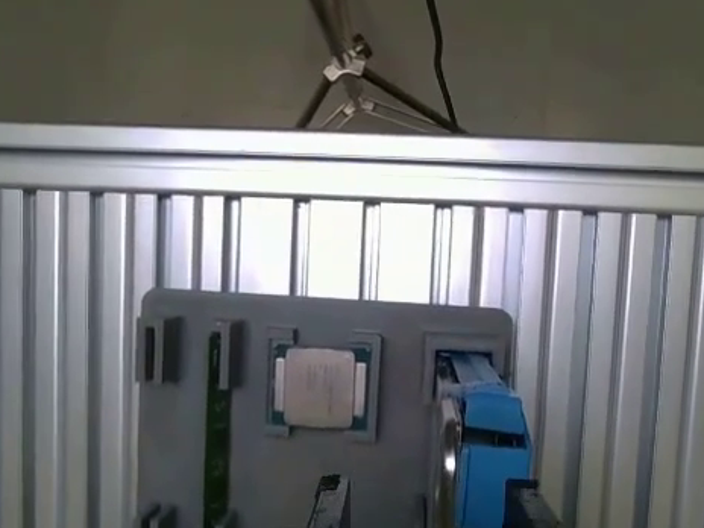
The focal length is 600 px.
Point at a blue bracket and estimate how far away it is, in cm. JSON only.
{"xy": [496, 445], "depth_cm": 17.9}
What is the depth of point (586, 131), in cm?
110.5
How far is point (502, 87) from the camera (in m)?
1.114
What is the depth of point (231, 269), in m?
0.338
